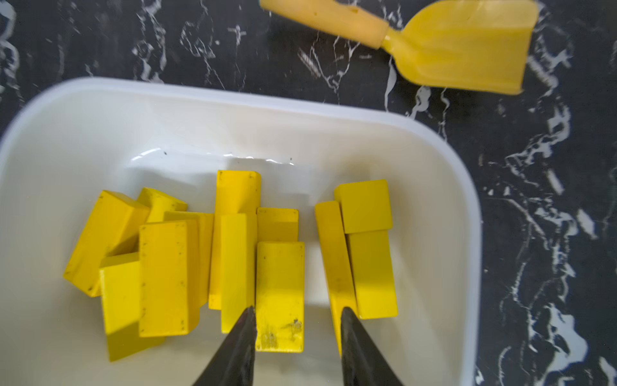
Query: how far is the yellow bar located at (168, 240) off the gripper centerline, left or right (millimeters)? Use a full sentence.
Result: In the left-right direction, the yellow bar located at (168, 240) is displaced from the claw by 75 millimetres left.
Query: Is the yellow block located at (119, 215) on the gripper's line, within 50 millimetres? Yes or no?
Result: No.
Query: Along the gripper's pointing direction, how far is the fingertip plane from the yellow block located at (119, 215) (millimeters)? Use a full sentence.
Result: The yellow block located at (119, 215) lies ahead of the gripper tips, along the gripper axis, by 58 millimetres.
